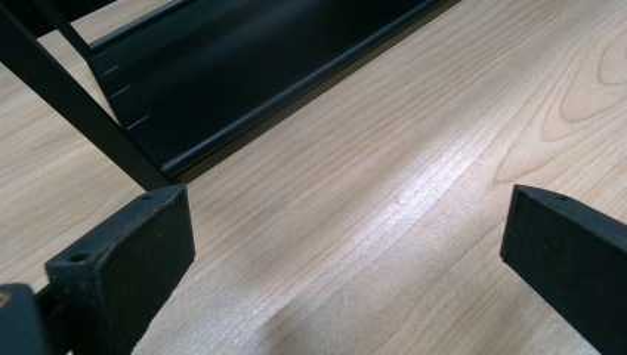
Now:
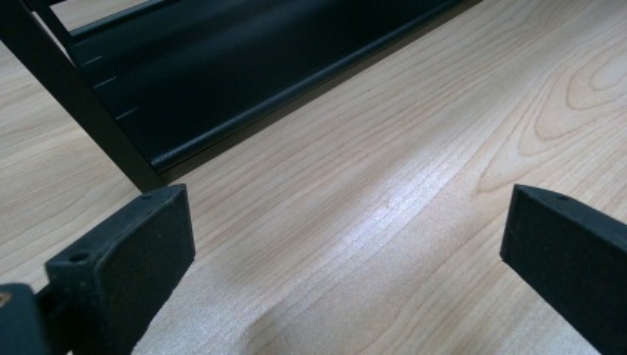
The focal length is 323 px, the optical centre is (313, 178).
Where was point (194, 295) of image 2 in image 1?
[205, 298]
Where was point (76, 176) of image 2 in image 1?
[96, 185]
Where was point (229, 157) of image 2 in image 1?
[238, 158]
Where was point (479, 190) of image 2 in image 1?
[497, 180]
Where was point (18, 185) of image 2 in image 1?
[47, 195]
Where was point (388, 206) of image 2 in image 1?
[398, 202]
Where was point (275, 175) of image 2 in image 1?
[283, 174]
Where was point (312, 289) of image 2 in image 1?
[320, 290]
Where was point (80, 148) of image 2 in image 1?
[100, 157]
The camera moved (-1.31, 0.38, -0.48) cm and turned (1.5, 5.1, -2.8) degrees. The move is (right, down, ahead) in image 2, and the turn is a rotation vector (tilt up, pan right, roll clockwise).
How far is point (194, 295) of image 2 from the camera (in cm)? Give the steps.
In image 1: (205, 298)
Lens distortion: small
Corrected for the turn = (205, 298) rotated by (-1.5, -5.1, 2.8) degrees = (164, 306)
Shift in x = 164 - 194 = -30 px
Pixels from centre = 164 - 313 = -149 px
Depth = (focal length · move right - pixels from centre · move ahead) / shift = (323 · (-1.31) - (-149) · (-0.48)) / (-30) = (-423.13 - 71.52) / (-30) = -494.65 / (-30) = 16.5 cm
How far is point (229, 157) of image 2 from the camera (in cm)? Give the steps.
In image 1: (238, 158)
Lens distortion: small
Corrected for the turn = (238, 158) rotated by (-1.5, -5.1, 2.8) degrees = (208, 162)
Shift in x = 208 - 229 = -21 px
Pixels from centre = 208 - 313 = -105 px
Depth = (focal length · move right - pixels from centre · move ahead) / shift = (323 · (-1.31) - (-105) · (-0.48)) / (-21) = (-423.13 - 50.4) / (-21) = -473.53 / (-21) = 22.5 cm
